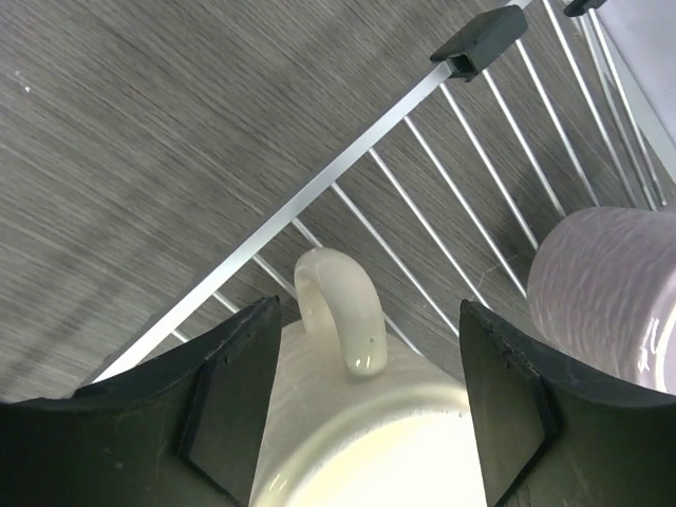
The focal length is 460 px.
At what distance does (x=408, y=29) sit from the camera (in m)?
0.247

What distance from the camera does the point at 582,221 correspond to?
0.807 feet

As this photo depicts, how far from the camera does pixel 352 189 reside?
25.9 centimetres

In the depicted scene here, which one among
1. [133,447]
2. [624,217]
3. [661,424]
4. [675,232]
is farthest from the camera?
[624,217]

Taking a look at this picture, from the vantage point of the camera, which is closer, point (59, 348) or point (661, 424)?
point (661, 424)

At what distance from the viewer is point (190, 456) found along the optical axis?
82mm

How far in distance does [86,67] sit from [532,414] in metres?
0.220

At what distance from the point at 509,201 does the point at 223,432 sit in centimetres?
25.5

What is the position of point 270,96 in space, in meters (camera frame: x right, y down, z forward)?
(-0.033, -0.079, 0.233)

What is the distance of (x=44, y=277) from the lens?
0.221m

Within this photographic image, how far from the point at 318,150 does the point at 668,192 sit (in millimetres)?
306

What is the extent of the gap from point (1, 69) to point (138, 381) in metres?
0.181

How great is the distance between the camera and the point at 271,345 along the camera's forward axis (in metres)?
0.143

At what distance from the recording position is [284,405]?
0.154 meters

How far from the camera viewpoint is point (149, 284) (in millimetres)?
237

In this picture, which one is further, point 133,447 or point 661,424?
point 133,447

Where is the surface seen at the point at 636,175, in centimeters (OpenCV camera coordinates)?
(23.3, -6.1, 33.6)

